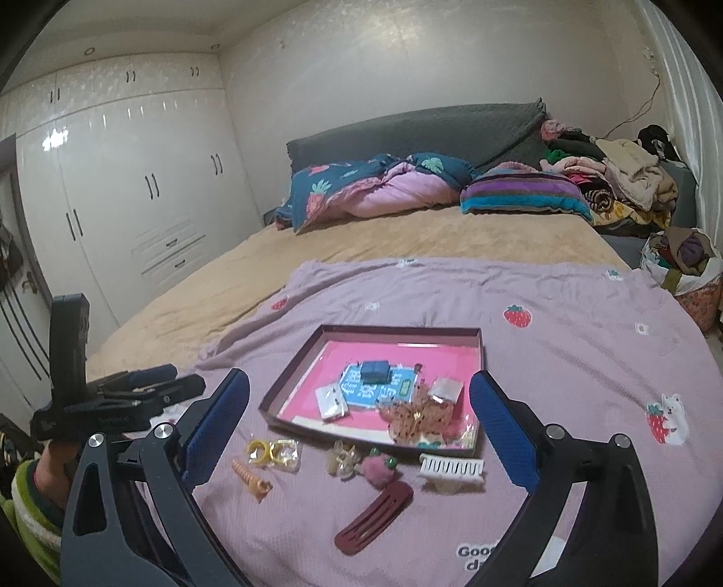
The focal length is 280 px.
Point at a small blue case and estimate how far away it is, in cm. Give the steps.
Location: (376, 371)
Opposite edges: (360, 373), (391, 372)
Apparent size = √((391 - 360)² + (373 - 372)²) = 31 px
Real size ≈ 4.7 cm
Distance = focal length · real size / apparent size = 280 · 4.7 / 31 = 42.5 cm
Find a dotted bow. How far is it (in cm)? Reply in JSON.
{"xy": [416, 418], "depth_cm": 32.4}
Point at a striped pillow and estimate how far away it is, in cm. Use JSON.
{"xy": [524, 194], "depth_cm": 98.2}
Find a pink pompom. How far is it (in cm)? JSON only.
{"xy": [380, 470], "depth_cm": 26.5}
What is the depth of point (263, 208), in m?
2.871
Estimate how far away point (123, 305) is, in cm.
157.5
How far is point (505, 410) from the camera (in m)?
0.081
